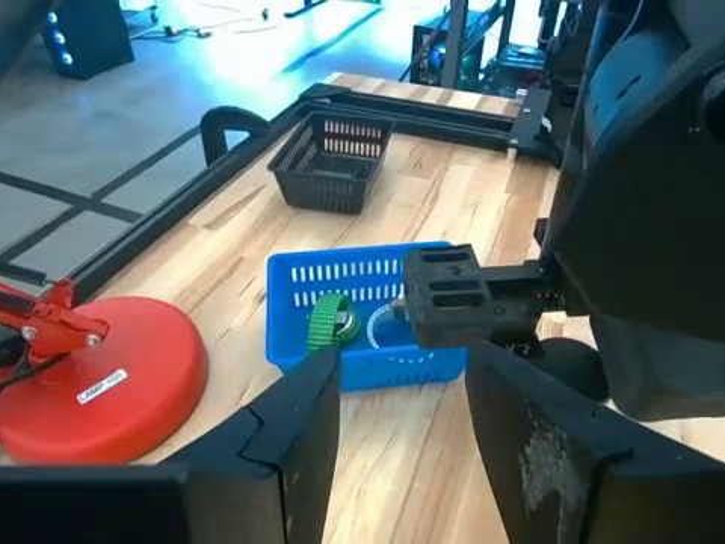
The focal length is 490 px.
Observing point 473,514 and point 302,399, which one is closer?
point 302,399

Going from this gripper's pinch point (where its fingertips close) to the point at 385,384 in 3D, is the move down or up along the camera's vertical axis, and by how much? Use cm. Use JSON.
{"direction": "down", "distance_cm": 6.3}

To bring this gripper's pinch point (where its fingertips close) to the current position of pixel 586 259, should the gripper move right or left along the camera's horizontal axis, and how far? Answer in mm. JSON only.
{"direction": "right", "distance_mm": 43}

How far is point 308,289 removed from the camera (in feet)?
1.359

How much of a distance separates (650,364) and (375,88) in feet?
2.432

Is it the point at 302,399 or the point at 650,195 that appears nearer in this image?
the point at 302,399

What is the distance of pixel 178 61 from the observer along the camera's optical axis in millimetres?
3447

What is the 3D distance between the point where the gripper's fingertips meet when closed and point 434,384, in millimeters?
273

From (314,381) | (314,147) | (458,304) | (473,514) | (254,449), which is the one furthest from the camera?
(314,147)

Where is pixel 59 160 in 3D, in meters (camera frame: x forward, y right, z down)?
(2.388, -1.484, -0.544)

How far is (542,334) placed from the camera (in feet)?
1.335

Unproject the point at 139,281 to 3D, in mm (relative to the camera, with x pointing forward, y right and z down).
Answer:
(461, -210, 9)

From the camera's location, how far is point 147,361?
13.91 inches

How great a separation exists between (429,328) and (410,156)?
47.8cm

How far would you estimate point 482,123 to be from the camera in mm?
701

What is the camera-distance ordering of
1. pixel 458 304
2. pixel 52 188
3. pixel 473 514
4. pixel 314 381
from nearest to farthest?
pixel 314 381, pixel 458 304, pixel 473 514, pixel 52 188

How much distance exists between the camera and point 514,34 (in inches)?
118.86

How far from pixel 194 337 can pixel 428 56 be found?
7.730 feet

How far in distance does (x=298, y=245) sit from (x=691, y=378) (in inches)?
15.36

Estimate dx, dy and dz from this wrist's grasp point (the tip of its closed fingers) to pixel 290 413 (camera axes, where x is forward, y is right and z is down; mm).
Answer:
(-38, -21, 0)

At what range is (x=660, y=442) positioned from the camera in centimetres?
6.3

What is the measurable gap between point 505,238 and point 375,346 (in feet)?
0.725

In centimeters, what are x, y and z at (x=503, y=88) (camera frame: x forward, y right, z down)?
(266.2, 76.9, -99.9)

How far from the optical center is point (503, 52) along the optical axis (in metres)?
2.776

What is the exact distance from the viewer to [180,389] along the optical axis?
1.119 feet

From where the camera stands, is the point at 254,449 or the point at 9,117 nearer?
the point at 254,449

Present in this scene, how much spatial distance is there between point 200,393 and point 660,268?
324 mm
